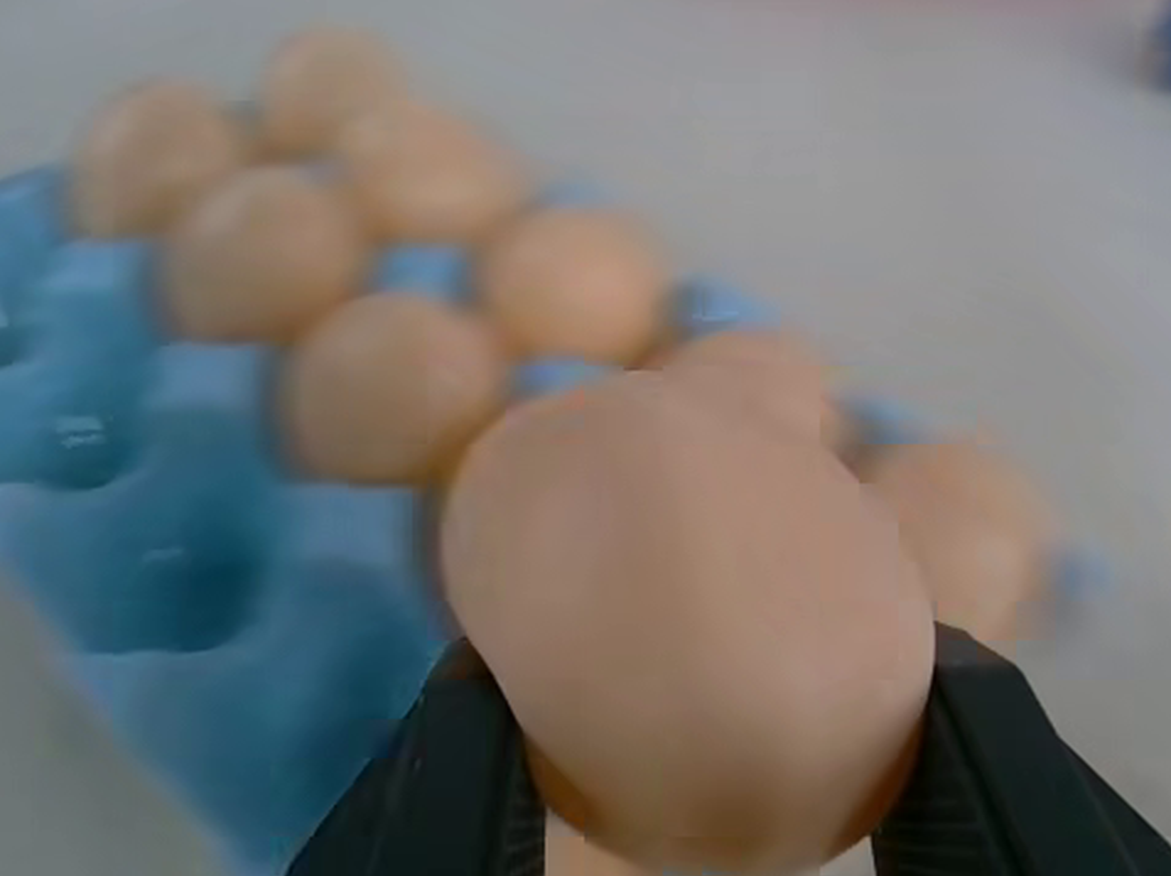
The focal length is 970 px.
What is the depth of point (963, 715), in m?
0.070
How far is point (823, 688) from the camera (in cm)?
6.8
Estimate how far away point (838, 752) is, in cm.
6.9
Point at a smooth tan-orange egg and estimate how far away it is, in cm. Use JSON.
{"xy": [546, 268], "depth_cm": 17.7}
